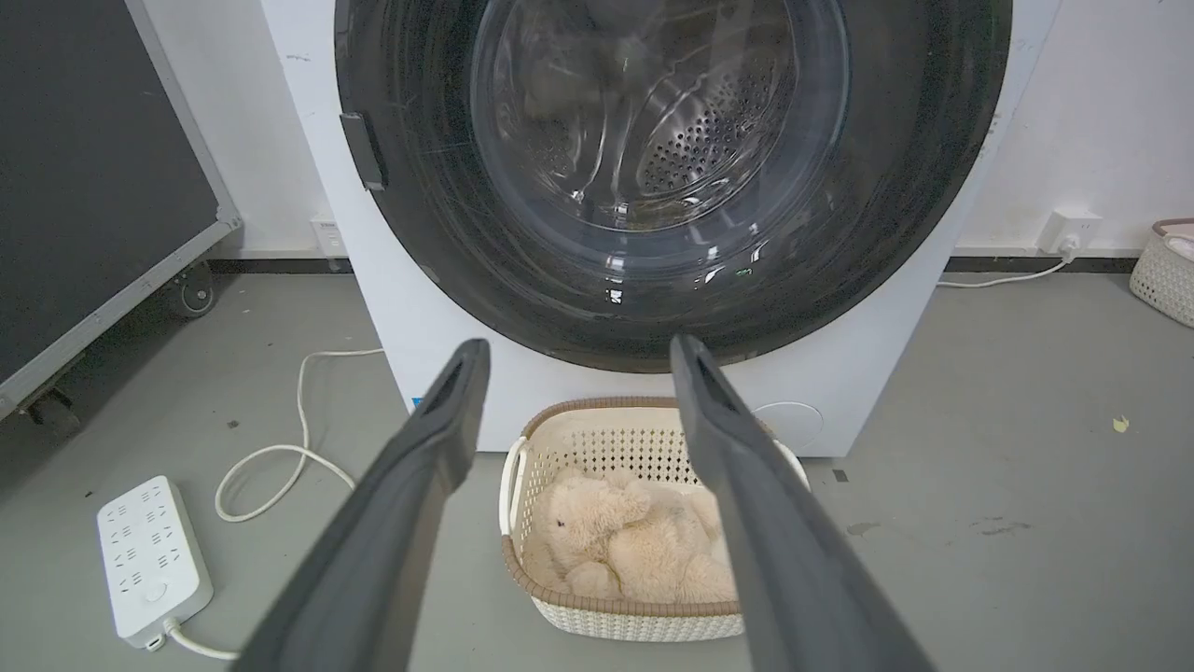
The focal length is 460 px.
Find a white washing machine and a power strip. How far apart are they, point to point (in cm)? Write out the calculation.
White washing machine: pixel (653, 169), depth ≈ 44.3 cm
Power strip: pixel (159, 584), depth ≈ 52.6 cm
Gap in the image plane ≈ 75.1 cm
Depth gap = 52.6 − 44.3 = 8.3 cm
Distance = √(gap in the image plane² + depth gap²) = √(75.1² + 8.3²) = 75.6 cm
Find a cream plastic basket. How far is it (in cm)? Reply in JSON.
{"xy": [594, 435], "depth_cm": 58.6}
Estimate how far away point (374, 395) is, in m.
0.803
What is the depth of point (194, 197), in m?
0.944
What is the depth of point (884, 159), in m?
0.352
